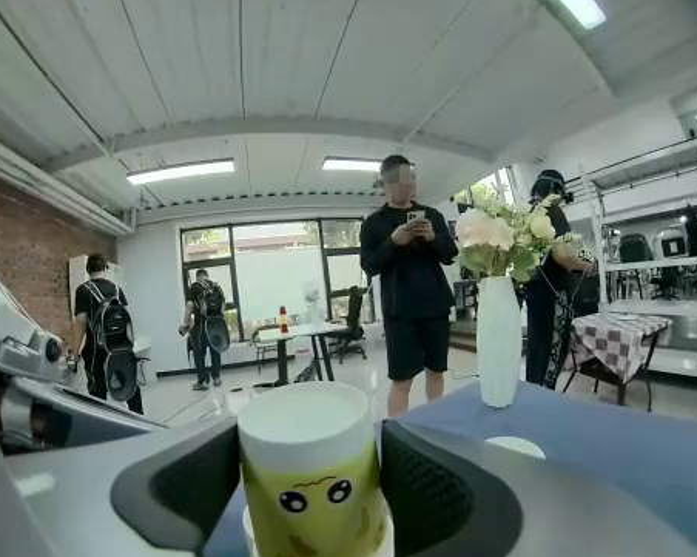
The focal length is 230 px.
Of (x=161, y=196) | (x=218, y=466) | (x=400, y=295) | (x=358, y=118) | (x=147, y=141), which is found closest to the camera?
(x=218, y=466)

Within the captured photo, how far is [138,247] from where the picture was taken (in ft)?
9.879

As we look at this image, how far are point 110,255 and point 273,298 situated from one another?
115.01 inches

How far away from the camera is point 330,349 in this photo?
3698 mm

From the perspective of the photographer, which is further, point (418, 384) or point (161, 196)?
point (161, 196)

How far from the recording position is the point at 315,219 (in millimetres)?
4468

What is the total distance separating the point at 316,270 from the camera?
437.1 cm

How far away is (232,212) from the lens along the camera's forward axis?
3725 millimetres

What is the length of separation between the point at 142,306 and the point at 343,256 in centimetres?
373.0

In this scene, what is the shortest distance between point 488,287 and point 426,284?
2.832 feet

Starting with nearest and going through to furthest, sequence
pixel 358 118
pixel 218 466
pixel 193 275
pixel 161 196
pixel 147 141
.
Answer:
pixel 218 466 → pixel 147 141 → pixel 358 118 → pixel 161 196 → pixel 193 275

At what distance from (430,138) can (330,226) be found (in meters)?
2.372

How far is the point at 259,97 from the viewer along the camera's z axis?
1.804 metres

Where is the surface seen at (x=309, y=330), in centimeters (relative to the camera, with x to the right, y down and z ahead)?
(-33.0, 44.3, 191.3)

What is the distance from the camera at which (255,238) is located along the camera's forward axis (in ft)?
13.295

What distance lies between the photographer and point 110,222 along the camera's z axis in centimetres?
231.0

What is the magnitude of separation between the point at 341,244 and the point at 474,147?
2.771 m

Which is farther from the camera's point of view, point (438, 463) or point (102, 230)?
point (102, 230)

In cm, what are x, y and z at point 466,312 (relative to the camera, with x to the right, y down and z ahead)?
(264.0, 70.2, 497.2)

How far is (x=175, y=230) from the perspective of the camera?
3317 millimetres

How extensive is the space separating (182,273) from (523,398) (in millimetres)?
4447

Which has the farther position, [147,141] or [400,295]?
[147,141]

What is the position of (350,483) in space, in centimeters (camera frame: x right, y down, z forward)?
(0.3, 7.2, 6.4)
